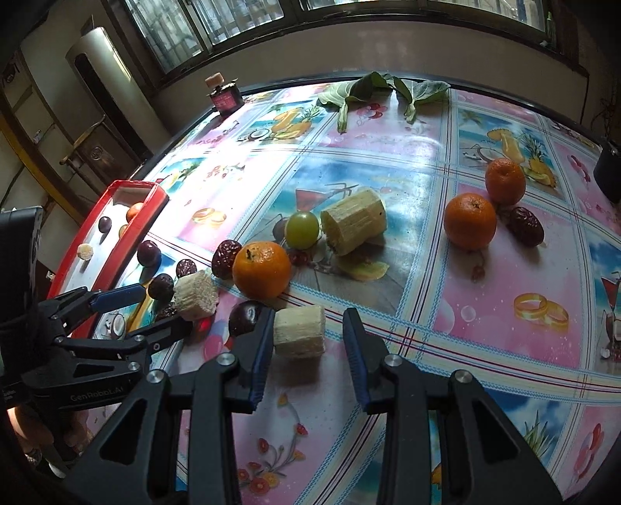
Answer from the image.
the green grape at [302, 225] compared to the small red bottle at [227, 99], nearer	the green grape
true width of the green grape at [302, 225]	2.2 cm
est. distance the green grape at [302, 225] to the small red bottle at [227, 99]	38.9 cm
